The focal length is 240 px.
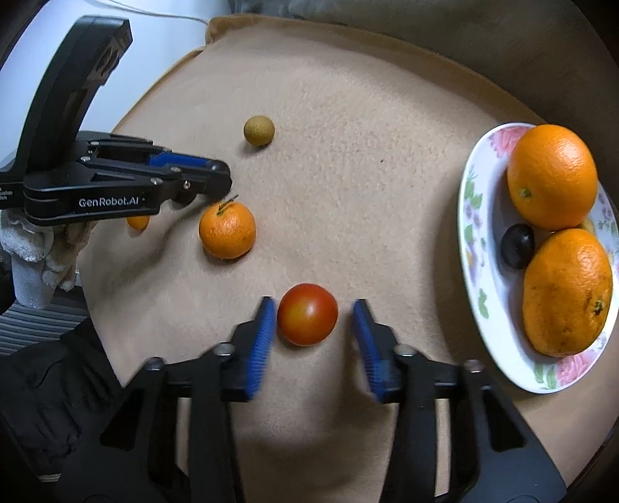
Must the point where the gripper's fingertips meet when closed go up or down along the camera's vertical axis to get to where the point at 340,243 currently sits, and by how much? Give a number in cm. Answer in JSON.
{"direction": "up", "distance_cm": 3.8}

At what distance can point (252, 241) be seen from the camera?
14.6 cm

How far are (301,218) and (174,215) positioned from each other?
0.112m

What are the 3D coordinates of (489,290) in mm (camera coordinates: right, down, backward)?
(93, 23, -97)

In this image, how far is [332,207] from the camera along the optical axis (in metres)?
0.149

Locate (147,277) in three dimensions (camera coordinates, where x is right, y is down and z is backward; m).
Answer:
(-0.138, 0.027, -0.168)

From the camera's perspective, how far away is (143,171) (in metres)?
0.102

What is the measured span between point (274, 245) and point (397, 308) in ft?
0.275

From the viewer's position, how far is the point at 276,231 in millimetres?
153

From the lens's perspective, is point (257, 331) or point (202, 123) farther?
point (202, 123)

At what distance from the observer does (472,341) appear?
0.352 ft

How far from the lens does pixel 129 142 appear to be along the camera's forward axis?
5.09 inches

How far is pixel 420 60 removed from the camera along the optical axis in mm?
162

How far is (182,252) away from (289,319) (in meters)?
0.108

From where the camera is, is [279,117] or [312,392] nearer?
[312,392]

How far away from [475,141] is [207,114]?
0.250 metres

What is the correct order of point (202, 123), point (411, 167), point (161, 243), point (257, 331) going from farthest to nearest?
1. point (202, 123)
2. point (161, 243)
3. point (411, 167)
4. point (257, 331)

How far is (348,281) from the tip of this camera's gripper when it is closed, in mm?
27

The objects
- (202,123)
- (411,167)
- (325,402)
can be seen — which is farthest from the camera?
(202,123)

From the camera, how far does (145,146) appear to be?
0.142m

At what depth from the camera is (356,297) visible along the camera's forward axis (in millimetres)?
131

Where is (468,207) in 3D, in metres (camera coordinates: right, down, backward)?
(0.082, -0.020, -0.103)

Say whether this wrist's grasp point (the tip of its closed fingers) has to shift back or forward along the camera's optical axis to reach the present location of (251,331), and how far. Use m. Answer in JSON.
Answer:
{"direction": "back", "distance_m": 0.039}

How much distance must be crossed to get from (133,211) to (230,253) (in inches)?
2.51

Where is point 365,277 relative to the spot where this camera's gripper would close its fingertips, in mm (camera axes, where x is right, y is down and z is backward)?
(30, -19, -4)

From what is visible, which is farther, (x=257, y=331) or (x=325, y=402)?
(x=325, y=402)

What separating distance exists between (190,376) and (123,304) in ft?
0.556
